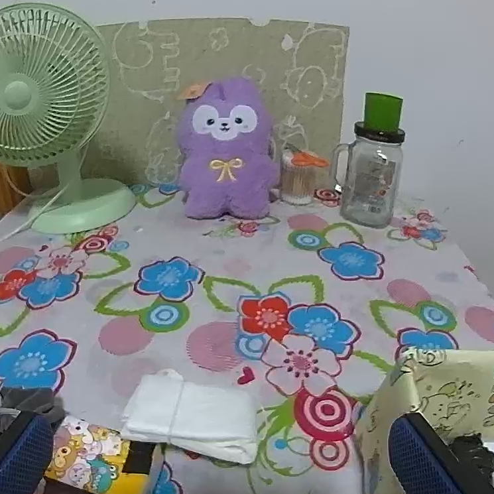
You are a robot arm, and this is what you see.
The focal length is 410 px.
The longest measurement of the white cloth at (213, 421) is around 85 mm.
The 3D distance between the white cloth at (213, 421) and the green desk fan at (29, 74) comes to 414 mm.
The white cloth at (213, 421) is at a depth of 252 mm.
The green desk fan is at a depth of 376 mm.
